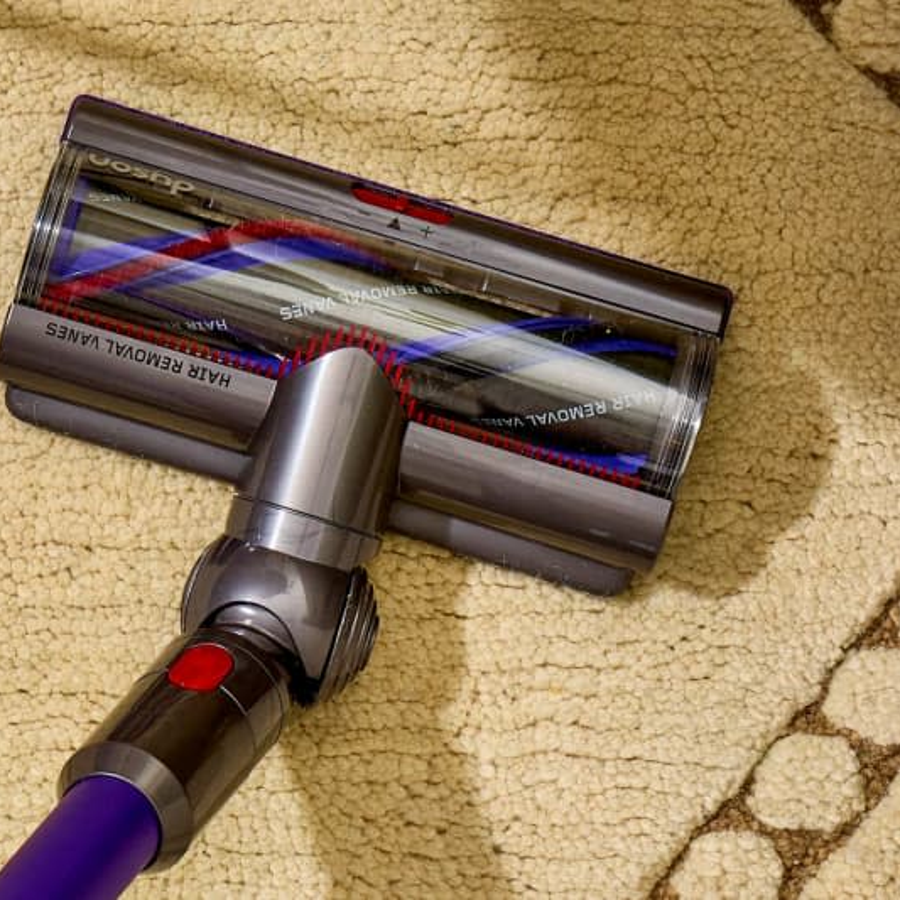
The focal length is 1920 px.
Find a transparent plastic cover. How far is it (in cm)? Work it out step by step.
Position in the image: (374, 306)
Edge pixels: (39, 220), (698, 417)
Span in the image = √((698 - 39)² + (417 - 220)²) = 688 px
Physical span ≈ 24.4 cm
Distance = focal length × physical span / span in the image = 1920 × 24.4 / 688 = 68.1 cm
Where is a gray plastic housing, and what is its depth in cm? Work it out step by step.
Position in the image: (431, 461)
Edge pixels: (26, 264), (689, 446)
Span in the image = √((689 - 26)² + (446 - 264)²) = 688 px
Physical span ≈ 24.9 cm
Distance = focal length × physical span / span in the image = 1920 × 24.9 / 688 = 69.5 cm
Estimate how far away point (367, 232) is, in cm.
69.6
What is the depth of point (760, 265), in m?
0.753
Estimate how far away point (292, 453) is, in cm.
66.9
